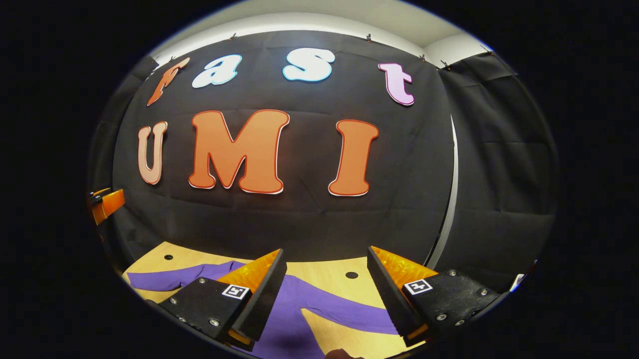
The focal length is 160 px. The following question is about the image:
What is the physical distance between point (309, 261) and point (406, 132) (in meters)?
0.774

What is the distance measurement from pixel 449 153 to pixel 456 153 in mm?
56

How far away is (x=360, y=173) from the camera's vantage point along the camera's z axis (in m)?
0.552

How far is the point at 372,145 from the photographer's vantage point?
1.757 feet

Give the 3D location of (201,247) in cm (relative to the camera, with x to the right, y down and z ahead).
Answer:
(-55.4, 33.5, 53.8)

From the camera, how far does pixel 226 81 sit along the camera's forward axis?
37.8 centimetres

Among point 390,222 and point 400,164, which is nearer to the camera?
point 400,164

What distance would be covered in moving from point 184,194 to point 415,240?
107.7cm

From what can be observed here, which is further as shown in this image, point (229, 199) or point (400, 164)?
point (400, 164)

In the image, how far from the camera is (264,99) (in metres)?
0.424

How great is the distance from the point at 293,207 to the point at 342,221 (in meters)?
0.206

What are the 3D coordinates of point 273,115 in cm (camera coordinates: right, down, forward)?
(-14.5, -24.0, 43.8)

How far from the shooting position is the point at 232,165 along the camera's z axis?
0.447 meters

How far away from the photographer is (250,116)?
0.423 meters

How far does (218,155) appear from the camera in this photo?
427 mm

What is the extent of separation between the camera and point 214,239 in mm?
535

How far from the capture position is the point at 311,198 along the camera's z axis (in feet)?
1.784

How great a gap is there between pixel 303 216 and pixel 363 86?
595mm

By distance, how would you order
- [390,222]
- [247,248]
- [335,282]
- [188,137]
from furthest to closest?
[390,222] > [247,248] > [335,282] > [188,137]

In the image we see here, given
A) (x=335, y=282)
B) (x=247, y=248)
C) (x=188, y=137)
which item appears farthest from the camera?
(x=247, y=248)

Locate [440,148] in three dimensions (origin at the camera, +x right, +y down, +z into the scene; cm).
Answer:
(57.5, -19.4, 60.0)

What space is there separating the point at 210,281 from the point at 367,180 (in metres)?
0.565

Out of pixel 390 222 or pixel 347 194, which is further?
pixel 390 222
